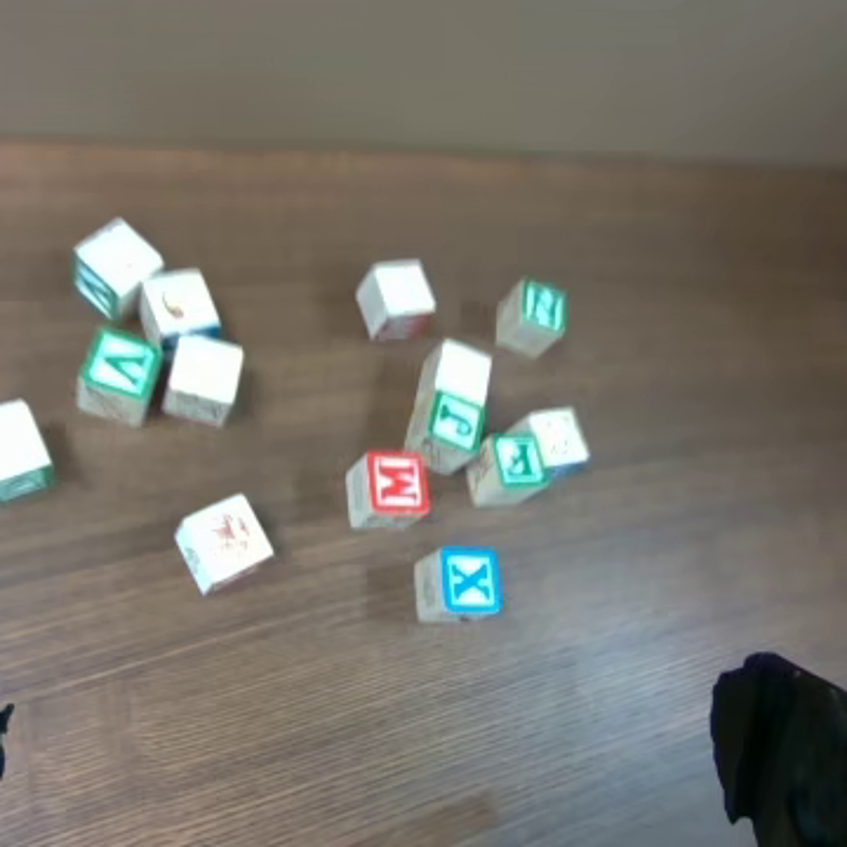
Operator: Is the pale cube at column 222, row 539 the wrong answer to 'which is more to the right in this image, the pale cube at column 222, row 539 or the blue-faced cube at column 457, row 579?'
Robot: yes
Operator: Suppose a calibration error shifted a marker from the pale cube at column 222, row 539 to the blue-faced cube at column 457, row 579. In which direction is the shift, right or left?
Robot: right
